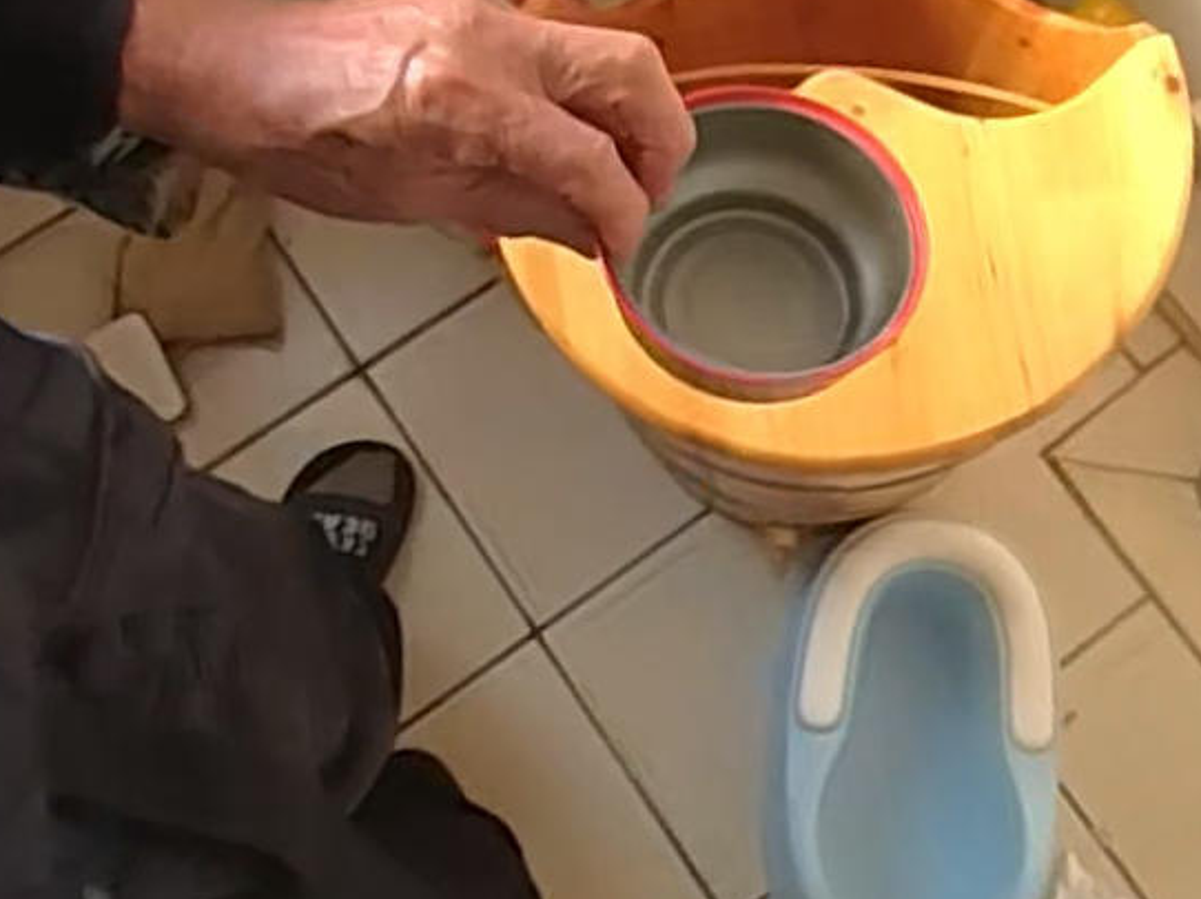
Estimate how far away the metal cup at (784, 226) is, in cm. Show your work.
Edge pixels: (841, 113), (715, 393)
Actual span ≈ 10.1 cm
Span in pixels = √((841 - 715)² + (393 - 113)²) = 307 px
Focal length ≈ 1500 px
Depth = focal length × actual span / span in pixels = 1500 × 10.1 / 307 = 49.3 cm
